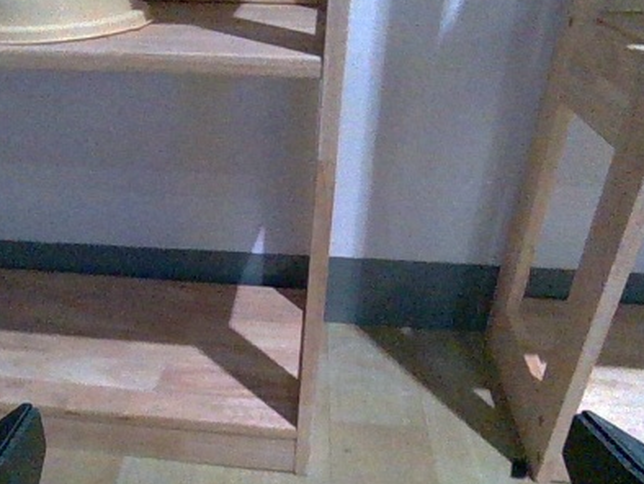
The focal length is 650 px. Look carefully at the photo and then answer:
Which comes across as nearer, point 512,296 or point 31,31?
point 31,31

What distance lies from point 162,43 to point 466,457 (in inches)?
22.79

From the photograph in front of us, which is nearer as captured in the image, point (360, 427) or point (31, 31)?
point (31, 31)

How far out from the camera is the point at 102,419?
27.85 inches

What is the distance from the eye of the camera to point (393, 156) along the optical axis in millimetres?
877

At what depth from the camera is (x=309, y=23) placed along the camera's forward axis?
2.115 ft

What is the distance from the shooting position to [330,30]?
1.700 ft

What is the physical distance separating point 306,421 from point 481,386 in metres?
0.314

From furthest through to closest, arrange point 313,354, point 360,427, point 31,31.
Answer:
point 360,427
point 313,354
point 31,31

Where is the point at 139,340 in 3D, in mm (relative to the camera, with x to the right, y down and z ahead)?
(-237, 128, 822)

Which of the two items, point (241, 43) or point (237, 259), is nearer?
point (241, 43)

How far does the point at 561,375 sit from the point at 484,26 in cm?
39.7

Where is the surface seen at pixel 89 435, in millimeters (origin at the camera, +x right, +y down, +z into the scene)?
(-272, 226, 721)

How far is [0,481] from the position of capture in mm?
77

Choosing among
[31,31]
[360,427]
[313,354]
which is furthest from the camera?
[360,427]

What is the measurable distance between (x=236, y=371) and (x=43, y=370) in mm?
237

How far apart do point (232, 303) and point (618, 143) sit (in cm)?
51.7

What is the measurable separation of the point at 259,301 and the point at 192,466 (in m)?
0.271

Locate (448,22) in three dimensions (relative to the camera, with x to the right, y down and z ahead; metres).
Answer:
(0.141, -0.248, 0.786)

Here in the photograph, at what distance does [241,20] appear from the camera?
654 mm

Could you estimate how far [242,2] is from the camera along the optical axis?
741mm

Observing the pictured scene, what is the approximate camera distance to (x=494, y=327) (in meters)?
0.960

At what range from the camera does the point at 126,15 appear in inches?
23.03
